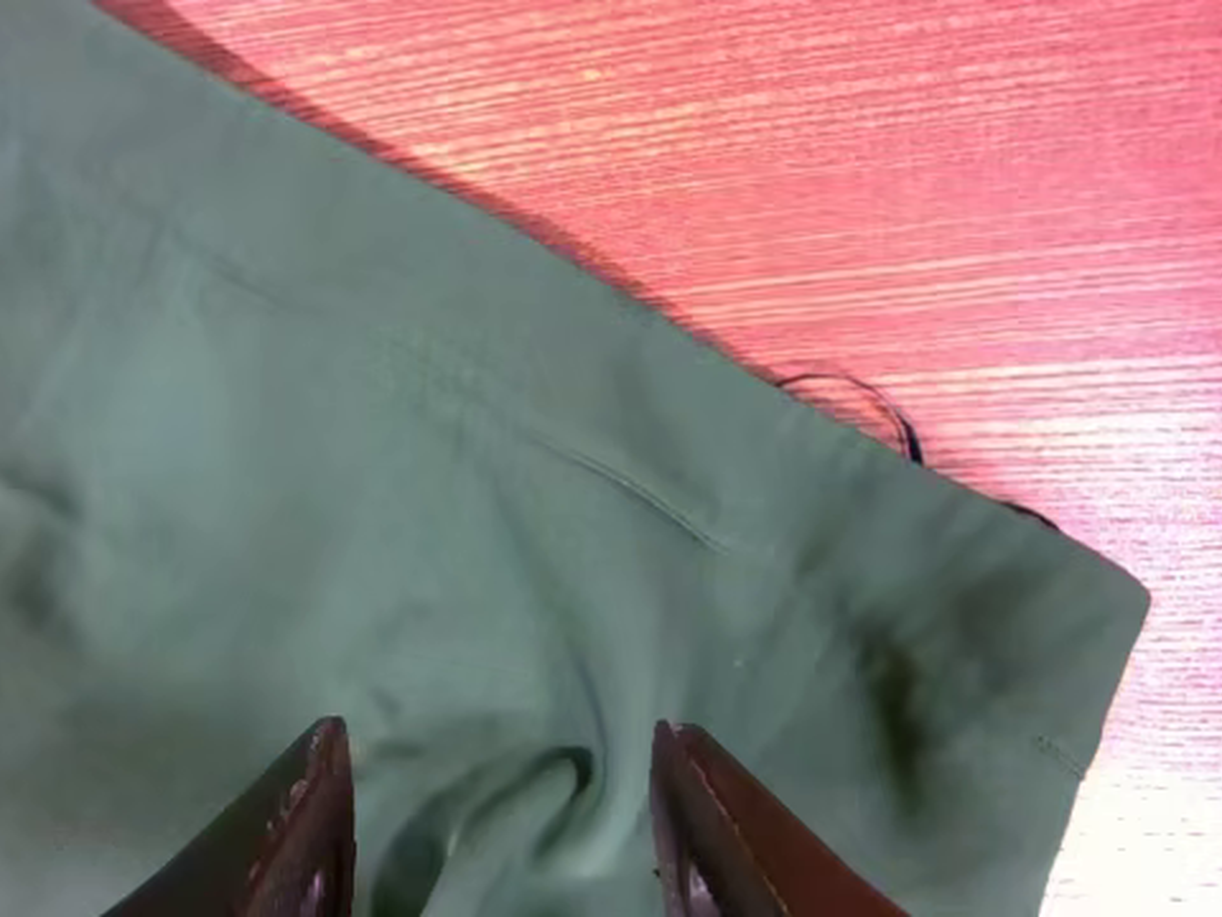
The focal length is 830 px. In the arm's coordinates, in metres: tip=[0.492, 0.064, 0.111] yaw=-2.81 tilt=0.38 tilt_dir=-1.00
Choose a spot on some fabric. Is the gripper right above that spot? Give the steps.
Fabric: pixel (215, 457)
Going straight down, the gripper lands at: (566, 568)
Error right in the image ≈ -0.093 m
Error up in the image ≈ 0.028 m
Image right, in the arm's axes = (cos(yaw), sin(yaw)) = (cos(-2.81), sin(-2.81)) = (-0.946, -0.326)
Image up, in the arm's axes = (-sin(yaw), cos(yaw)) = (0.326, -0.946)
Move = error right × image right + error up × image up = -0.093 × (-0.946, -0.326) + 0.028 × (0.326, -0.946) = (0.097, 0.004) m
Goal = tip + move = (0.492, 0.064) + (0.097, 0.004) = (0.589, 0.068) m
Distance to move = √(0.097² + 0.004²) = 0.097 m
Lined up (within 0.02 m)? 0.097 ≥ 0.02, so no
